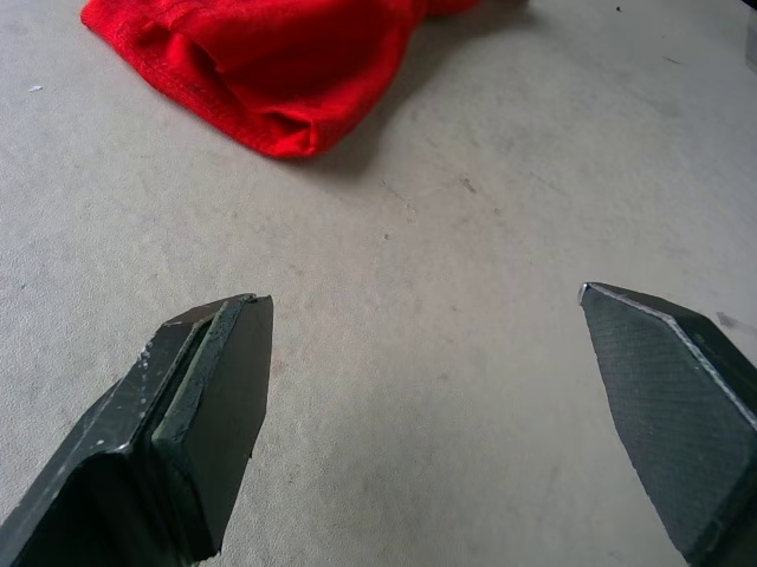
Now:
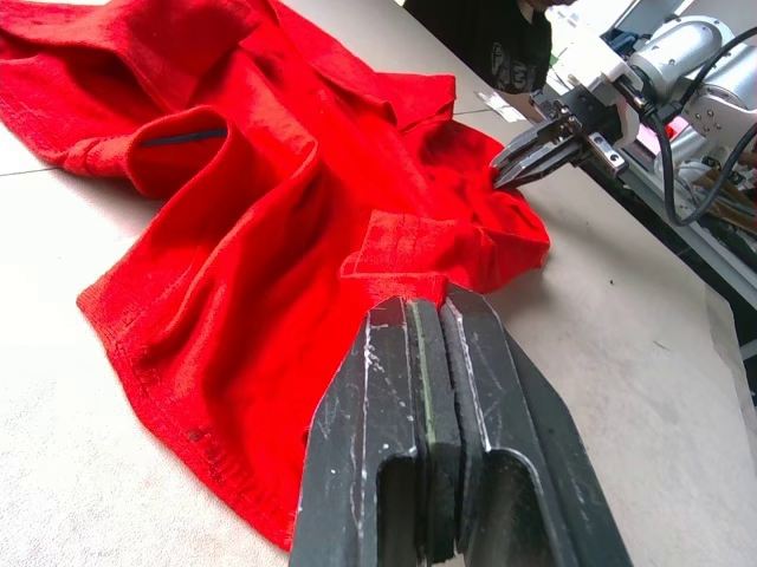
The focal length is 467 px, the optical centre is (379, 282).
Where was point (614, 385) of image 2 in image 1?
[608, 88]
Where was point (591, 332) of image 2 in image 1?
[586, 48]
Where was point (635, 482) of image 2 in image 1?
[622, 157]
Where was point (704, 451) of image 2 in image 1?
[705, 137]
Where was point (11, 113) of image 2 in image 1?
out of view
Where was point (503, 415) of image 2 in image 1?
on the gripper
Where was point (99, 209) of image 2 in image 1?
out of view
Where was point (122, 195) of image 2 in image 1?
out of view
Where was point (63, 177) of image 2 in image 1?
out of view
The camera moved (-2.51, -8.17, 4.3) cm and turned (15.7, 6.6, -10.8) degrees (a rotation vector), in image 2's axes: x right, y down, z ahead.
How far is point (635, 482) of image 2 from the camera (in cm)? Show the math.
Same point in image 1: (622, 157)
Lens distortion: small
Without the rotation = (622, 157) rotated by (-15.7, -6.6, 10.8) degrees = (559, 329)
Shift in y = 329 - 482 = -153 px
Pixels from centre = 329 - 282 = 47 px
Depth = (focal length * move down - pixels from centre * move ahead) / shift = (467 * (-8.17) - 47 * 4.3) / (-153) = (-3815.39 - 202.1) / (-153) = -4017.49 / (-153) = 26.3 cm
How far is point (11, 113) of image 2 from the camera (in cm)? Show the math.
Same point in image 1: out of view, so can't triangulate
Depth ≈ 17.5 cm
